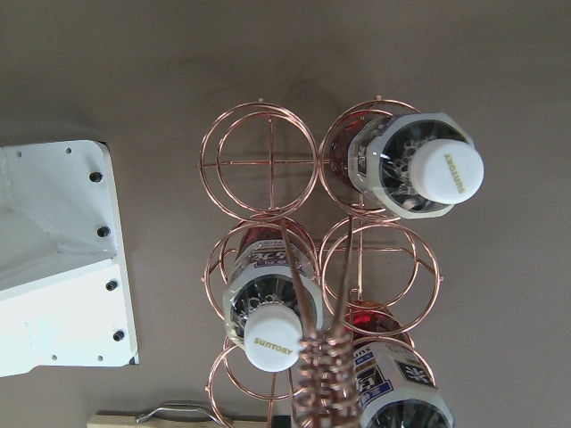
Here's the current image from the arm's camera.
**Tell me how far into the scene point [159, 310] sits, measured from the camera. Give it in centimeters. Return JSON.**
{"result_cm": 46.9}

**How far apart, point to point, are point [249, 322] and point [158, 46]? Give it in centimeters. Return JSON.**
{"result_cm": 31.9}

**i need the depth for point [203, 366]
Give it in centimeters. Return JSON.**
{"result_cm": 47.3}

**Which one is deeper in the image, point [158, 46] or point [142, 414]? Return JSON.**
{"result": "point [142, 414]"}

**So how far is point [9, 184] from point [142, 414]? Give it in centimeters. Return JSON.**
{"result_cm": 30.2}

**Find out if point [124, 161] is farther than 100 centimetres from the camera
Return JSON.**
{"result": false}

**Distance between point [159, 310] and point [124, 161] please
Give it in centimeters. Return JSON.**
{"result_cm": 16.9}

